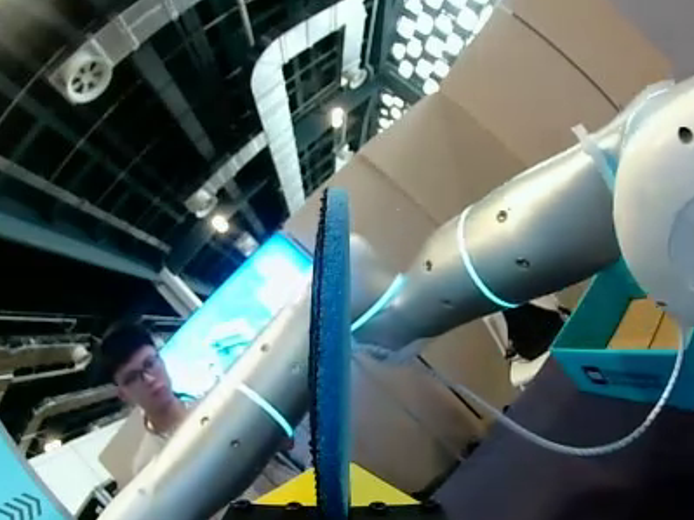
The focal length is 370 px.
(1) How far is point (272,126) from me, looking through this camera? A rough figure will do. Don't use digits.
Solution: five hundred fifty-five centimetres
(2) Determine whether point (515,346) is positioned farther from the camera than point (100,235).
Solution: no
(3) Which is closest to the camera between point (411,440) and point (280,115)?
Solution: point (411,440)
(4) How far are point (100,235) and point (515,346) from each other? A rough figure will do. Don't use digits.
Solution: six hundred four centimetres
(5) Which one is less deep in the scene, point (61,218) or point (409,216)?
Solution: point (409,216)
